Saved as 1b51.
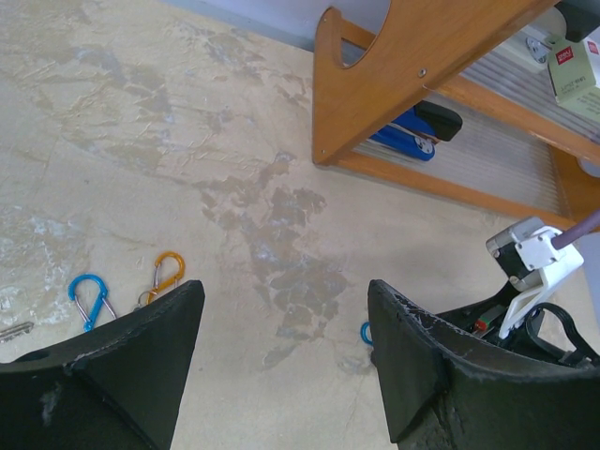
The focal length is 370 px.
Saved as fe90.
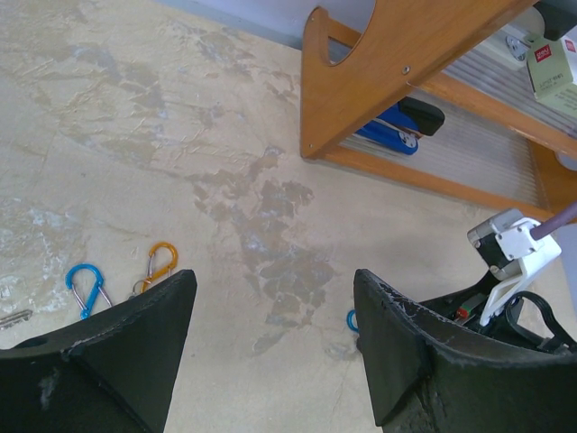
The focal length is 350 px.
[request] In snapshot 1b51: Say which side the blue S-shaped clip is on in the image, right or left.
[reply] left
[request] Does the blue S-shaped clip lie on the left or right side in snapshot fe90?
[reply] left
